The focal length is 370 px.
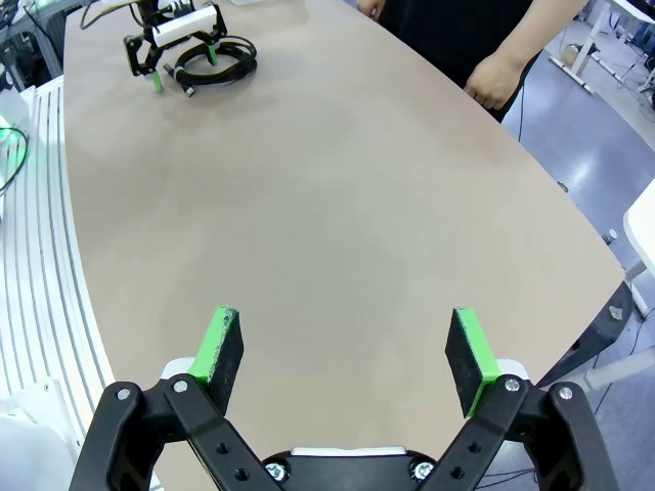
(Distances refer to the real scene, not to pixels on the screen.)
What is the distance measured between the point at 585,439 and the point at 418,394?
0.262 meters

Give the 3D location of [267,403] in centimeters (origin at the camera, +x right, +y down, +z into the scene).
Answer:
(-5.4, 13.1, 30.2)

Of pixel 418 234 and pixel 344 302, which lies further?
pixel 418 234

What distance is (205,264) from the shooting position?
0.359 metres

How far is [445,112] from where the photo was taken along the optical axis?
20.02 inches

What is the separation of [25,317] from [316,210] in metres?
0.500

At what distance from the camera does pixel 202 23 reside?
397 millimetres

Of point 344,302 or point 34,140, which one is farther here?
point 34,140

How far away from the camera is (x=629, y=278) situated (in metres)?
1.375

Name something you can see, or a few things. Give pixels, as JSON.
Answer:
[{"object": "cable", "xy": [220, 63]}]

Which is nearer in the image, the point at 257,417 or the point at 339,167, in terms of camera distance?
the point at 257,417

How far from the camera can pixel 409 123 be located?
0.486m

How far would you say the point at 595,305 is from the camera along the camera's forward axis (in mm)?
374

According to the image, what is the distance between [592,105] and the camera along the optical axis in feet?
7.398

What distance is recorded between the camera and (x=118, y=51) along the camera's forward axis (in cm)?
54.8

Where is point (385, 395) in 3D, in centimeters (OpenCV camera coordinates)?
(5.0, 12.7, 31.3)

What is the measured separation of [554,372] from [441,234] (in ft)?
3.497

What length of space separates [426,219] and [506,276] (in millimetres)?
113
